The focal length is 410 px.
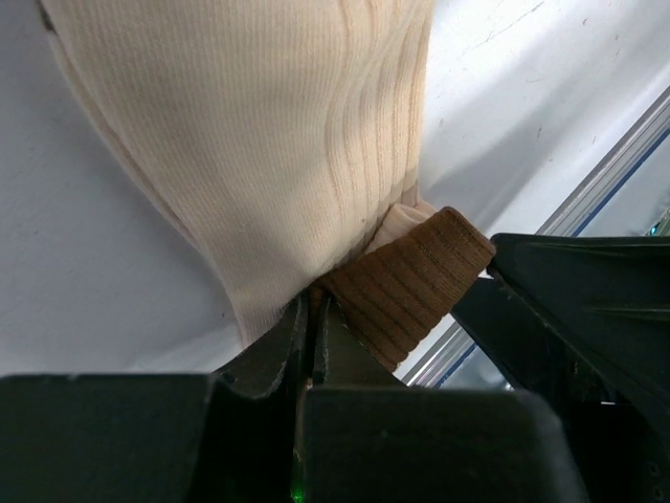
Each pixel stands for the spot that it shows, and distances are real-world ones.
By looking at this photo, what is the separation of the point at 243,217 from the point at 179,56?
0.041 m

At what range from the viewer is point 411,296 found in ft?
0.455

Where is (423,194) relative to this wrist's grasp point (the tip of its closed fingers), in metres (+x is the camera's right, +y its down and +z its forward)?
(0.042, -0.042, 0.017)

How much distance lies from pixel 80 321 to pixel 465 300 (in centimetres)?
15.1

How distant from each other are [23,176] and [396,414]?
78 mm

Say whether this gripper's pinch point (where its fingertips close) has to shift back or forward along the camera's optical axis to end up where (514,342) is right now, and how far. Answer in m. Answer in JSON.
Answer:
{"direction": "forward", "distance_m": 0.034}

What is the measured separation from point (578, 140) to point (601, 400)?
15.0 centimetres

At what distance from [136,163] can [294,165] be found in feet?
0.122

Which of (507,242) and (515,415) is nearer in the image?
(515,415)

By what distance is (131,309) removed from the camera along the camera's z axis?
4.19 inches

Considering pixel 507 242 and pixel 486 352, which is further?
pixel 486 352

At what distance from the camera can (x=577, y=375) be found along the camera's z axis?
181 mm

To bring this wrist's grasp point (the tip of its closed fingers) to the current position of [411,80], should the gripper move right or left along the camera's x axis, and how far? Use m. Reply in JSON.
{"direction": "right", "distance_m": 0.028}

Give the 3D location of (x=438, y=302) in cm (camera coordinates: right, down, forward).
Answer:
(3.6, 1.6, 14.0)

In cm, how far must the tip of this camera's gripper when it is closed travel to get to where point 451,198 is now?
8.1

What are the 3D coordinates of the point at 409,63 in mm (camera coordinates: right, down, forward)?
(21, -52, 110)

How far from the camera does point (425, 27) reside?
0.343 feet

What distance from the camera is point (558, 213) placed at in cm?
30.8

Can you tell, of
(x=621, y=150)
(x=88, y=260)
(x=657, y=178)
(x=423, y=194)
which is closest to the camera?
(x=88, y=260)

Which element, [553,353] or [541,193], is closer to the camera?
[553,353]

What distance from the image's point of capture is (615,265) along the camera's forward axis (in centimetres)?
13.9

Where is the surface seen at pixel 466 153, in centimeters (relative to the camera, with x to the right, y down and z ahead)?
(5.5, -4.1, 16.8)

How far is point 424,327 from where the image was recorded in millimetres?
143

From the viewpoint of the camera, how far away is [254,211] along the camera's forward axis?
10.4 cm

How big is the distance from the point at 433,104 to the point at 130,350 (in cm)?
12.1

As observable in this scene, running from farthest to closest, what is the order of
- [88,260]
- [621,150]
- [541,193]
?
[621,150] → [541,193] → [88,260]

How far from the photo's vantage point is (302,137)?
0.100m
